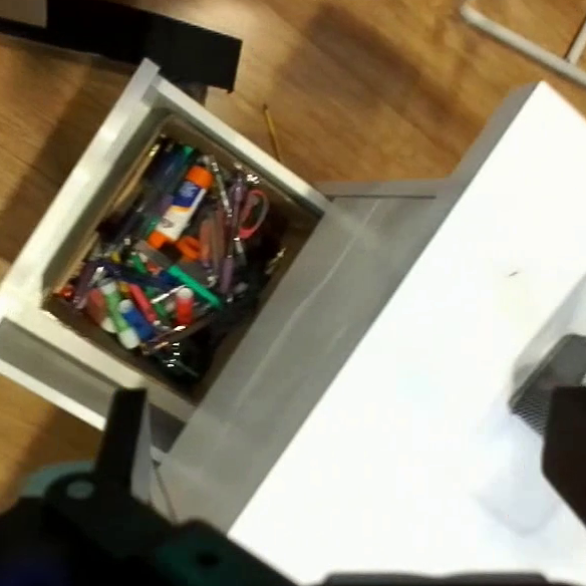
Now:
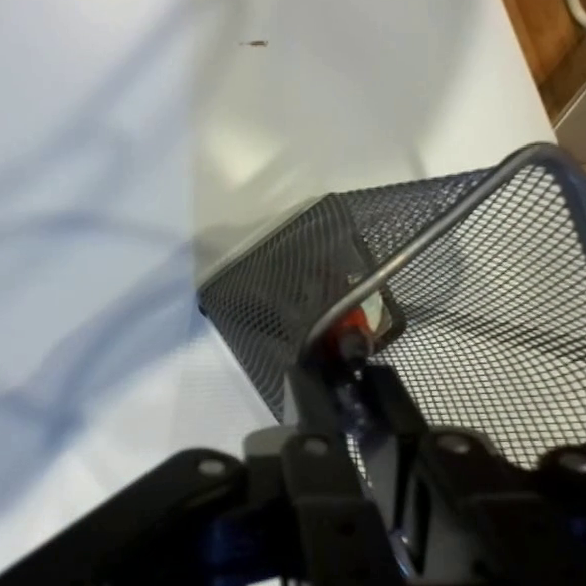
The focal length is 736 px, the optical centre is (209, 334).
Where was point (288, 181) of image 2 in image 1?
[549, 335]
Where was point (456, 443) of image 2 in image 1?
on the gripper
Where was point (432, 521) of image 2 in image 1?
on the gripper
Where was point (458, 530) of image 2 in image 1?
on the gripper
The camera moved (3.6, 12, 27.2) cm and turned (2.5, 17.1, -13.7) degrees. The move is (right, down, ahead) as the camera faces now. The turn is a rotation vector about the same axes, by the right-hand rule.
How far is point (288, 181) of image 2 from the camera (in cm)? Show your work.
Same point in image 1: (549, 335)
Lens distortion: small
With the camera's turn undone = (549, 335) rotated by (-2.5, -17.1, 13.7) degrees = (298, 415)
Shift in y = 415 - 181 = 234 px
Pixels from centre = 415 - 334 = 81 px
Depth = (focal length * move down - pixels from centre * move ahead) / shift = (736 * 12 - 81 * 27.2) / 234 = (8832 - 2203.2) / 234 = 6628.8 / 234 = 28.3 cm
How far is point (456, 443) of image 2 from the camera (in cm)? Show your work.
Same point in image 1: it moves with the camera, so can't triangulate
Estimated depth ~ 12.8 cm
